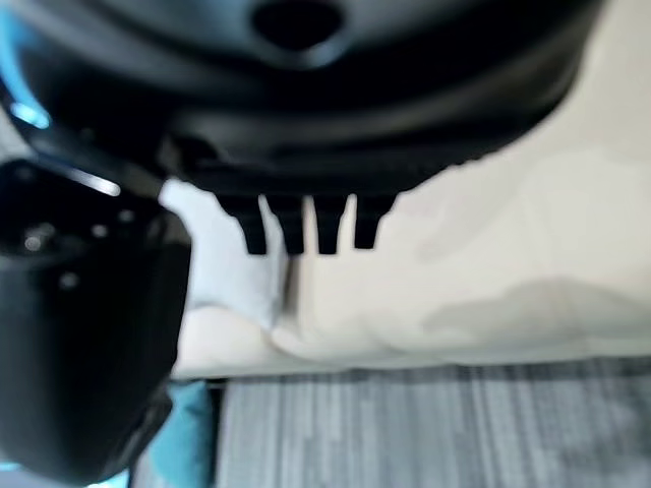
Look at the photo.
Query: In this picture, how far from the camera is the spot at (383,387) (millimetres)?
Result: 850 millimetres
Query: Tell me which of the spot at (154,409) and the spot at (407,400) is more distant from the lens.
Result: The spot at (407,400)
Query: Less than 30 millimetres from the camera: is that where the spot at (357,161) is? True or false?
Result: False
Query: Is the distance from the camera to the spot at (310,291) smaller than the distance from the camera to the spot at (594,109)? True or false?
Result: False
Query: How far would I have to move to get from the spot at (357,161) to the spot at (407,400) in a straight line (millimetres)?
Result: 890 millimetres
